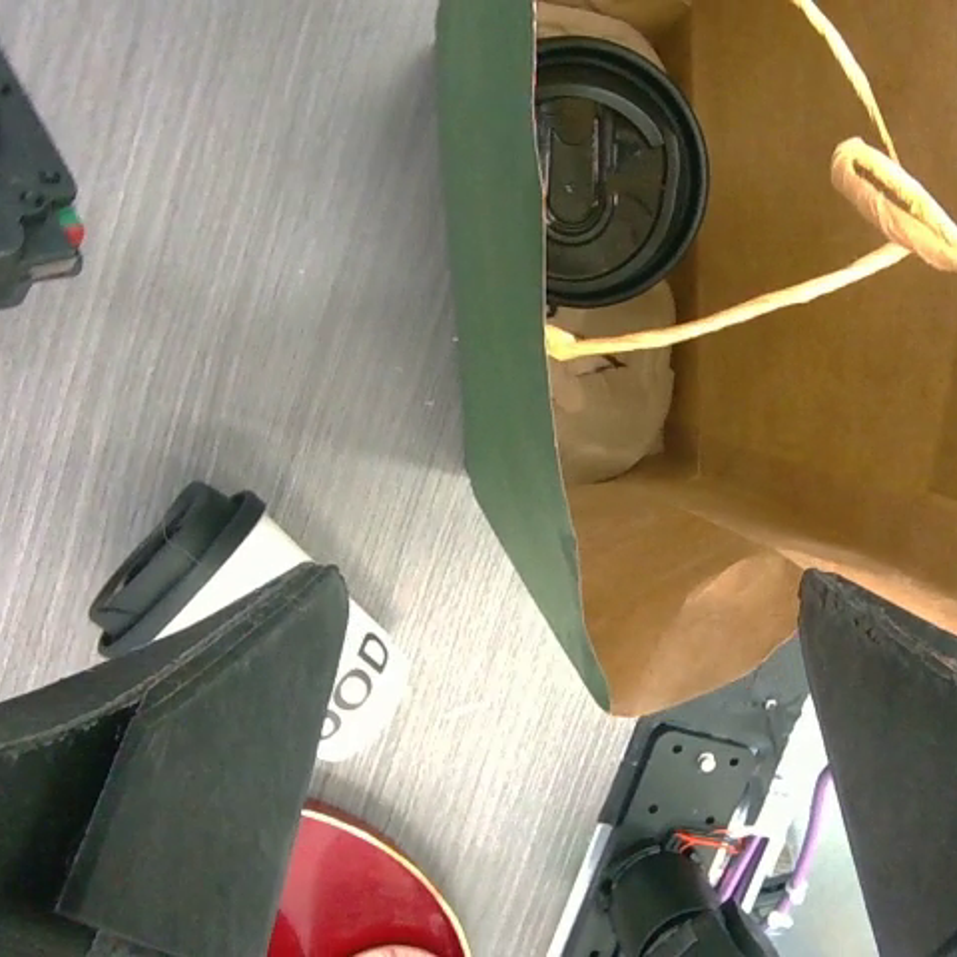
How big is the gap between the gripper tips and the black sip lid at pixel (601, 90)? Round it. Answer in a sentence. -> The gap between the jaw tips and the black sip lid at pixel (601, 90) is about 18 cm.
